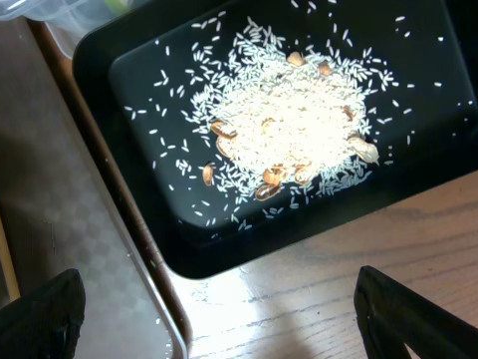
fingertips to the black tub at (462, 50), forward component along the gripper's pointing direction only? Roughly is fine. -> 18 centimeters
How far left or right should I steer the arm to line up with the black tub? Roughly is fine. -> Right: 18 centimeters
quick one: wrist camera frame, up or down for the fingers to point at the black tub -> Up
